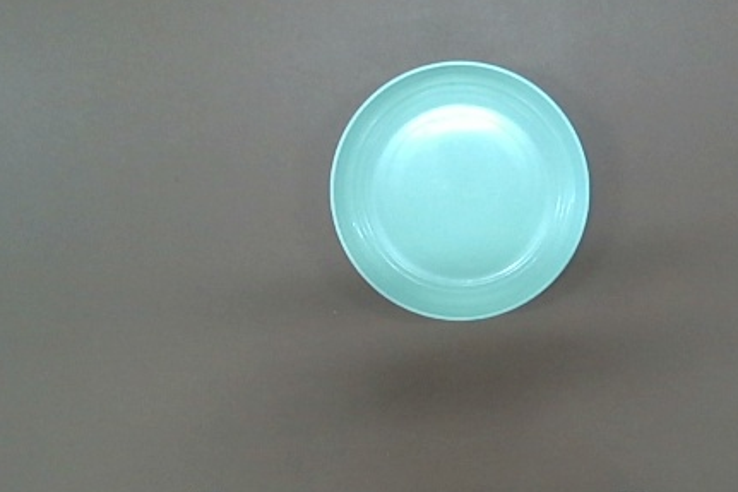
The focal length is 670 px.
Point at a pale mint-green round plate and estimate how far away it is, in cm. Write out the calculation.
Position in the image: (461, 172)
Edges: (331, 191), (588, 191)
Span in pixels = 588 - 331 = 257 px
Real span ~ 19.6 cm
Distance = focal length * real span / span in pixels = 670 * 19.6 / 257 = 51.1 cm
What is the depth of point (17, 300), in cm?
54.9
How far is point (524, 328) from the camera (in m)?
0.548
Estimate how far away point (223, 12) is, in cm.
50.6
